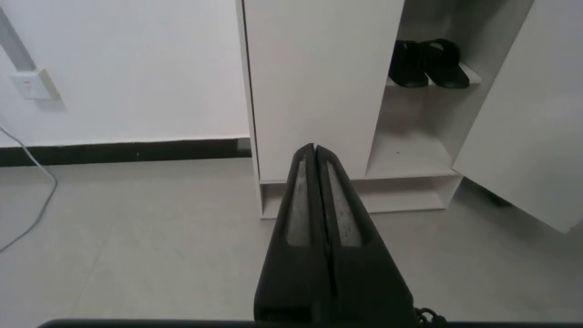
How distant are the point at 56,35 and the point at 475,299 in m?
1.05

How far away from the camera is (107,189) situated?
80.0cm

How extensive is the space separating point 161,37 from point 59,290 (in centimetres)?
57.8

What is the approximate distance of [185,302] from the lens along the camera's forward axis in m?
0.59

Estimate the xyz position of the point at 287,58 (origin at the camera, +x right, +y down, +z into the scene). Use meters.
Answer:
(-0.004, -0.170, 0.458)

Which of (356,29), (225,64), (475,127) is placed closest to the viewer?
(356,29)

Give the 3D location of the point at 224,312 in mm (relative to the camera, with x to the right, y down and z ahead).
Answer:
(-127, 278, 572)

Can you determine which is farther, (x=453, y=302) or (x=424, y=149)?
(x=424, y=149)

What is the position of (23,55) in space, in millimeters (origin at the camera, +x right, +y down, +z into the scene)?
(-601, -256, 665)

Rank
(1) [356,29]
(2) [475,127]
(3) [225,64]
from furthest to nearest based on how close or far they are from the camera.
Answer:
(3) [225,64]
(2) [475,127]
(1) [356,29]

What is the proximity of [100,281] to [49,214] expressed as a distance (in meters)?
0.28

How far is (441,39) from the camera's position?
618 millimetres

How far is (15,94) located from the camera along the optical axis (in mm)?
730

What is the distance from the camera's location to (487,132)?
1.878ft

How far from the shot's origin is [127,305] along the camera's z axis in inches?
22.94

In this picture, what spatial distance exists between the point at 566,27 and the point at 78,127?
3.438ft

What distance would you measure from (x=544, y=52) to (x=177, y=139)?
2.699 ft

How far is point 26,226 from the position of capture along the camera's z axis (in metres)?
0.72

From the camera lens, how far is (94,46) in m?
0.67

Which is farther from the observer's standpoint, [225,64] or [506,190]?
[225,64]

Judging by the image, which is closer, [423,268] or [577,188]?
[577,188]

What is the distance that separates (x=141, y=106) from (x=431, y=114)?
0.76 m

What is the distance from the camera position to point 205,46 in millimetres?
686
